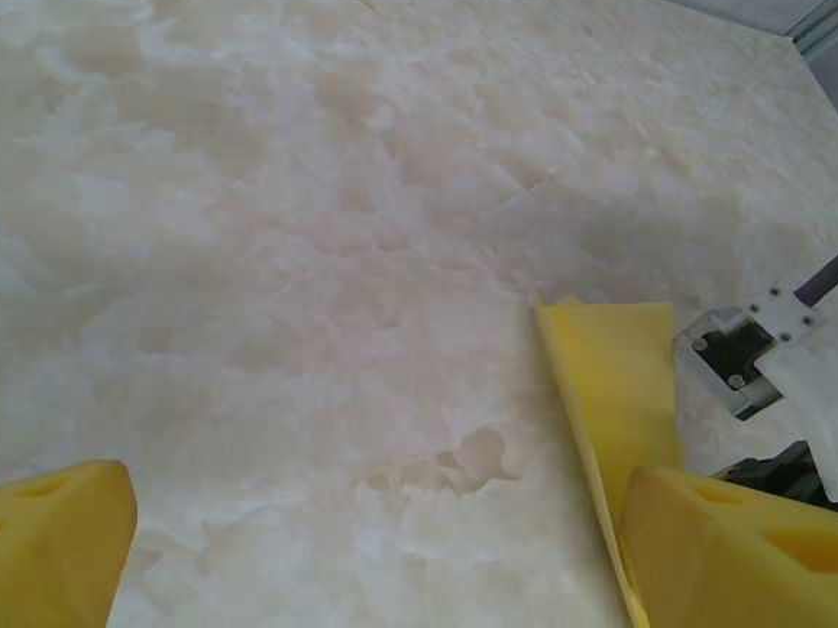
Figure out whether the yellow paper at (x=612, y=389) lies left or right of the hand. The answer is right.
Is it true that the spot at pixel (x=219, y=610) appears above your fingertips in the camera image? No.
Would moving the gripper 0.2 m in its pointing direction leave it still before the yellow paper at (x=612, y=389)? No
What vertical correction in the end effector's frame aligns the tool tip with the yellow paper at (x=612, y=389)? It's 0.105 m down in the gripper's frame.
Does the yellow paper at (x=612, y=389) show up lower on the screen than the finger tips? No.
